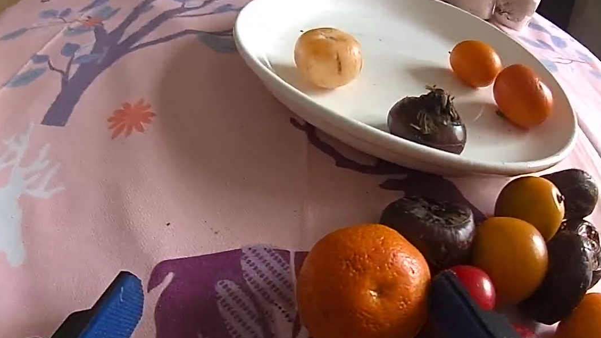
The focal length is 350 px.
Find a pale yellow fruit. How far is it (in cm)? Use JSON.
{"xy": [328, 54], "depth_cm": 18.9}
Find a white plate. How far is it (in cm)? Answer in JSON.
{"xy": [407, 33], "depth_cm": 29.1}
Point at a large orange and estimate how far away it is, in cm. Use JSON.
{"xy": [363, 280], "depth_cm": 9.8}
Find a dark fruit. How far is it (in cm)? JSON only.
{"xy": [438, 229], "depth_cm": 12.3}
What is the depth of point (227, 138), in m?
0.189
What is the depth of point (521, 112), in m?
0.190
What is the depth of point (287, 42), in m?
0.252
